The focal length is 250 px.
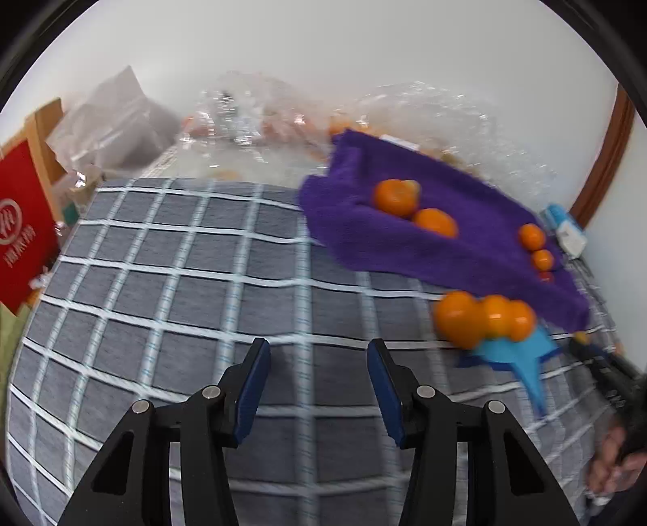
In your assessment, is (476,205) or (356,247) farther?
(476,205)

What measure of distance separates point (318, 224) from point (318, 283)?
0.038 m

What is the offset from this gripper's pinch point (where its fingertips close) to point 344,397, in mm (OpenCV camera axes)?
(13, 24, -15)

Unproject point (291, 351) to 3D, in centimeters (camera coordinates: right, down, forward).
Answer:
(-1.4, 3.7, 12.6)

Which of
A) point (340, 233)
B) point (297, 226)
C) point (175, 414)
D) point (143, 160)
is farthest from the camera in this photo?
point (143, 160)

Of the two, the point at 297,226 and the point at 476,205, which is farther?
the point at 476,205

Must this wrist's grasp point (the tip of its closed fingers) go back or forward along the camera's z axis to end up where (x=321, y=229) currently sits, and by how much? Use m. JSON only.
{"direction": "forward", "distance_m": 0.027}

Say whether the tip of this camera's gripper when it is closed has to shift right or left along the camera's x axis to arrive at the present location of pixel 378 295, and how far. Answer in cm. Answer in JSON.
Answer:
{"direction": "right", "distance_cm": 4.0}

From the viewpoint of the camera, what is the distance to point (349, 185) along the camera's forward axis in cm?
16.2

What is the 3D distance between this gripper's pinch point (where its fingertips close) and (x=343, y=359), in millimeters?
15

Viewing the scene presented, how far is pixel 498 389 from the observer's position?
129mm

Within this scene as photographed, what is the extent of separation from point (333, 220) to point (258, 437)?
127 mm

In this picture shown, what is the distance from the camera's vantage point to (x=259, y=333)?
0.131 metres

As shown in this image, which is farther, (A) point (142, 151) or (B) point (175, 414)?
(A) point (142, 151)

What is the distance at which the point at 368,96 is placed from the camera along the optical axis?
297 millimetres

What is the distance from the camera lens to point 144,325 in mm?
116

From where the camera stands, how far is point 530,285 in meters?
0.164

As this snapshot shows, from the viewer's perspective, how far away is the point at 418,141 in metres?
0.335

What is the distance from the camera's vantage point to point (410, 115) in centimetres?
31.9

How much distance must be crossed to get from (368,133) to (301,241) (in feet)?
0.814

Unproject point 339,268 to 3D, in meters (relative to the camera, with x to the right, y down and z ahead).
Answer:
(0.013, -0.009, 0.171)

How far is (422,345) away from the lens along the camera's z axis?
5.71 inches

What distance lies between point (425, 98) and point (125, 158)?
499mm

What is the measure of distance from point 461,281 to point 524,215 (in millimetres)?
275

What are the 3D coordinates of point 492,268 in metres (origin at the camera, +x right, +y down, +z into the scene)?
(0.137, -0.010, 0.162)

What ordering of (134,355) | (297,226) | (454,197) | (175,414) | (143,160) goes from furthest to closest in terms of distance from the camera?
(143,160) → (454,197) → (297,226) → (134,355) → (175,414)

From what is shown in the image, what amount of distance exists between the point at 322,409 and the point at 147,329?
0.346 ft
